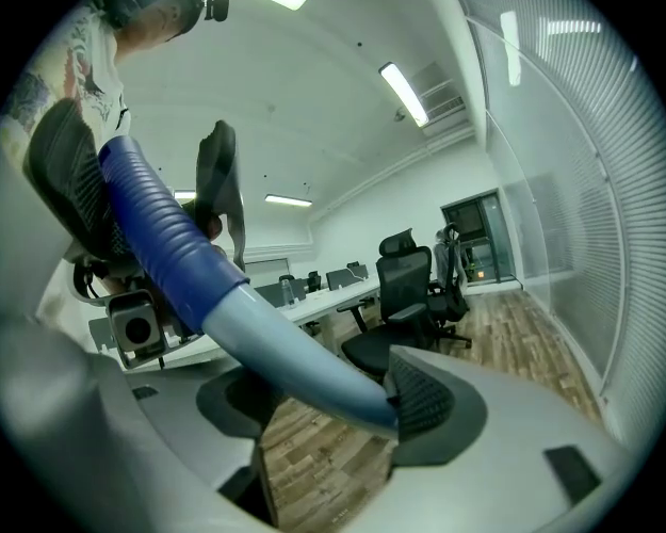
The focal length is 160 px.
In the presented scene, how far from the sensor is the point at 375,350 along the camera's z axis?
0.936 metres

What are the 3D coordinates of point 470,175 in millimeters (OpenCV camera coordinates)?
(2617, -1763, 2267)

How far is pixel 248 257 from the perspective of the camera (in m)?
4.092

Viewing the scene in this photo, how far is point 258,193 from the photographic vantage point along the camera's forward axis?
379.6 cm

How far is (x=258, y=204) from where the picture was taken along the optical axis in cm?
425.8

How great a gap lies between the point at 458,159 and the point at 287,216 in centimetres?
469.6

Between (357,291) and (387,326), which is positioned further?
(357,291)

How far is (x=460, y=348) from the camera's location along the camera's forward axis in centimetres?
124.7

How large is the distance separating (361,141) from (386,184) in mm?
1142

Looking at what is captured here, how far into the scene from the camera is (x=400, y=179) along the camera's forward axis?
3235mm

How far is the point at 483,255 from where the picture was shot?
8.562ft

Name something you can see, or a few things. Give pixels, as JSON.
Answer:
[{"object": "pale pole", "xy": [298, 364]}]

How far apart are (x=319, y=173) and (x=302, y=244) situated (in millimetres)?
2253

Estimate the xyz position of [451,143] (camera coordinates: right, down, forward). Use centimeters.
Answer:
(223.4, -235.9, 219.7)

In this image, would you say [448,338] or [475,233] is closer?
[448,338]

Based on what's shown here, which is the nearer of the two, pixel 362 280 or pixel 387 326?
pixel 387 326

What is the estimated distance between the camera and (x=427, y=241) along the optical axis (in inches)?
123.33

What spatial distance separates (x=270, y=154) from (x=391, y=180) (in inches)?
105.98
